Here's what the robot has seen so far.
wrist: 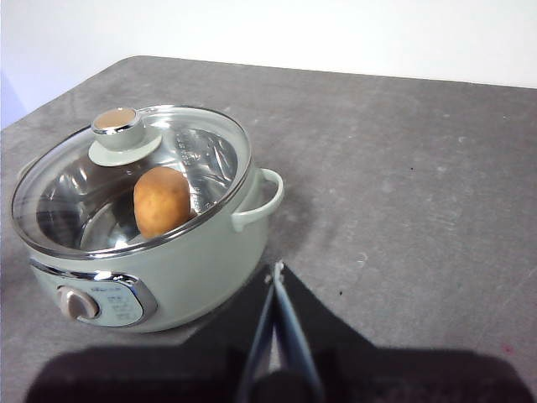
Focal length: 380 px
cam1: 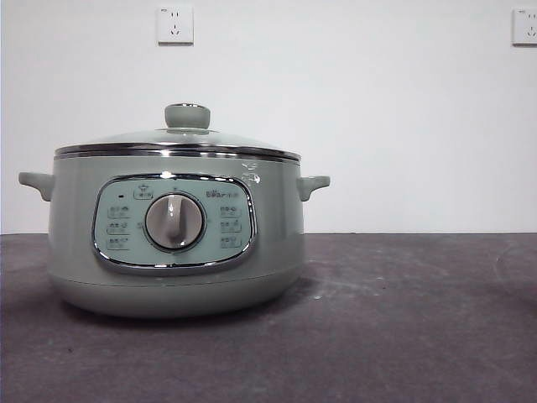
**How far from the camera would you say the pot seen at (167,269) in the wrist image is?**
325 mm.

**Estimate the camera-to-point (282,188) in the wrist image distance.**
362 mm.

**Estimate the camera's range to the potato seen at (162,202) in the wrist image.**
396 mm.

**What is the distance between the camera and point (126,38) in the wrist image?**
1024 mm.

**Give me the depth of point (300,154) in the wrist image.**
608 mm.

